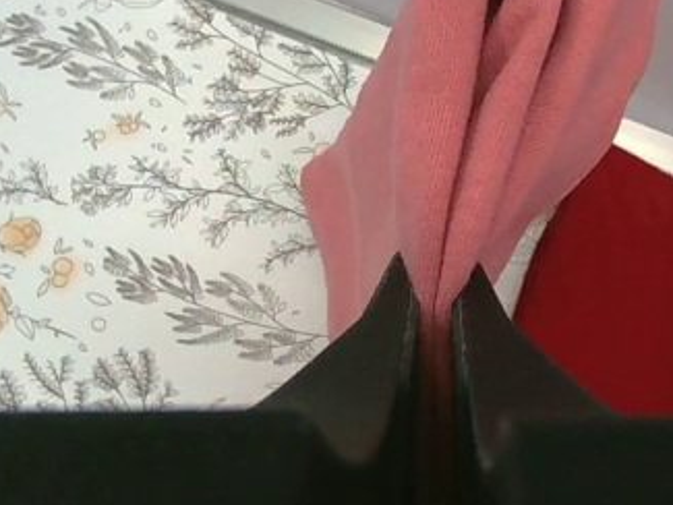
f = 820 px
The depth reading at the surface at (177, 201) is 39.8 centimeters.
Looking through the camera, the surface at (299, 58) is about 41.0 centimeters away.
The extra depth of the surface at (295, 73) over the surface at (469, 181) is 28.7 centimeters.
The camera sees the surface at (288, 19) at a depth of 42.0 centimeters.
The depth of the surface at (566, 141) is 13.4 centimeters.
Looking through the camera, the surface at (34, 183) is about 40.3 centimeters away.
